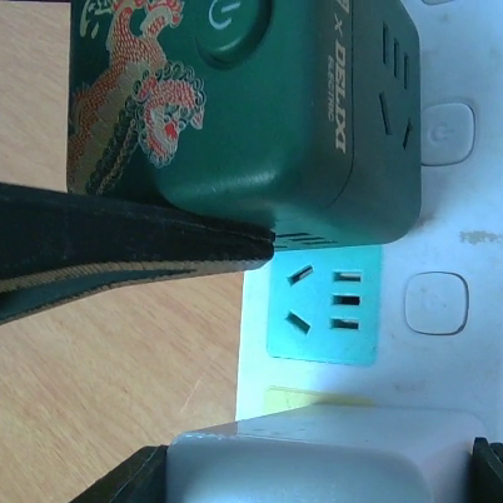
When the button located at (449, 124) is pulled away from the dark green cube adapter, which side of the button located at (449, 124) goes first, right or left? right
To make 'the dark green cube adapter is ___ the camera than the teal outlet' false, which would you put in the blank, farther from or closer to? farther from
From the camera's viewpoint, would 'go right of the button located at (449, 124)' be a good hint for finding the teal outlet? no
Asked which side of the power strip the dark green cube adapter is on, which answer would be the truth, right or left? left
If I put my fingers on the right side of the teal outlet, from the camera's view, are they between the teal outlet and the power strip? yes
After applying np.flipud to the image, which would appear higher, the teal outlet or the button located at (449, 124)? the teal outlet
